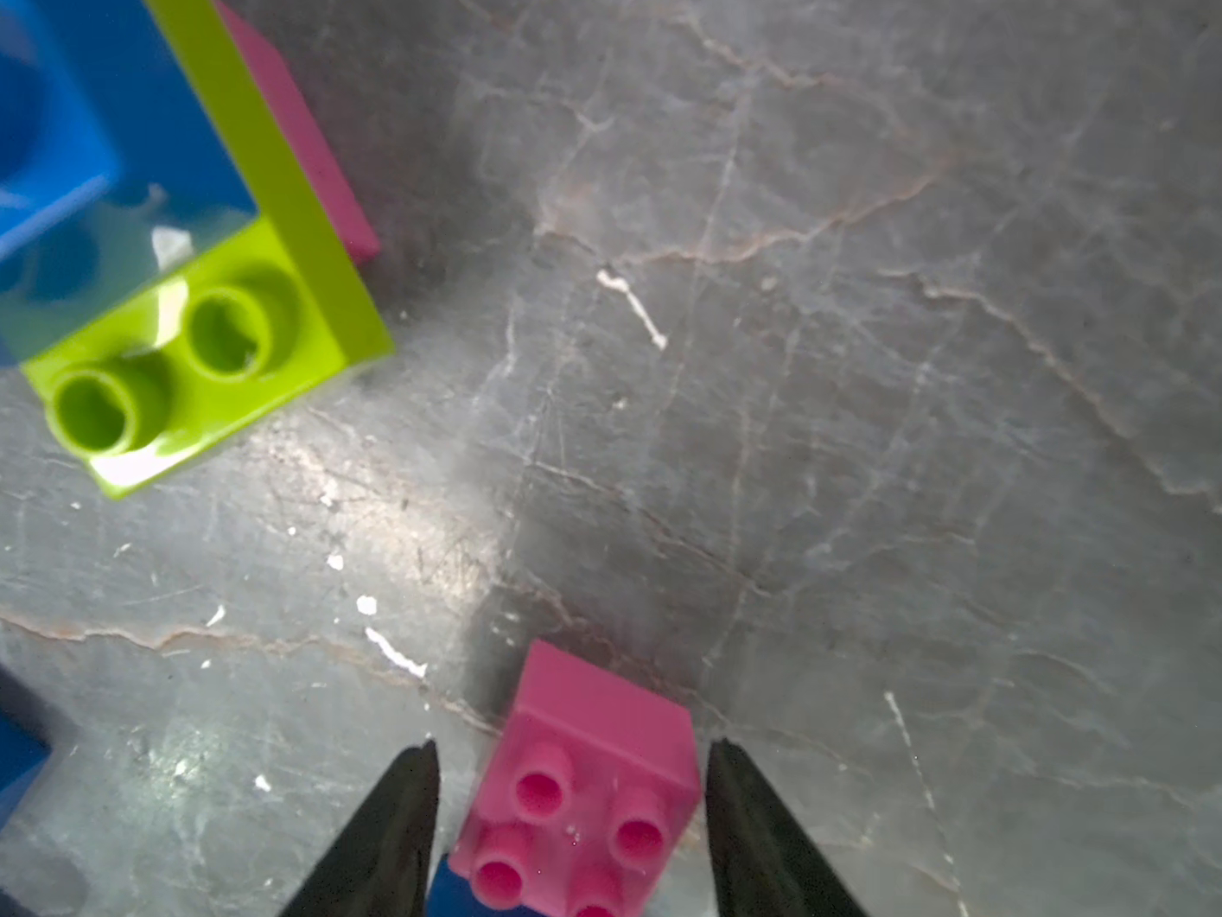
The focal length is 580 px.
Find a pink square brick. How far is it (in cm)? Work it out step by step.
Location: (586, 799)
Opposite edges: (490, 762), (674, 846)
Size in pixels = √((674 - 490)² + (846 - 762)²) = 202 px
Actual size ≈ 2.9 cm
Depth = focal length × actual size / size in pixels = 580 × 2.9 / 202 = 8.3 cm
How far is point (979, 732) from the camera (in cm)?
10.3
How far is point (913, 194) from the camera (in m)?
0.088
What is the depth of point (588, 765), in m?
0.087
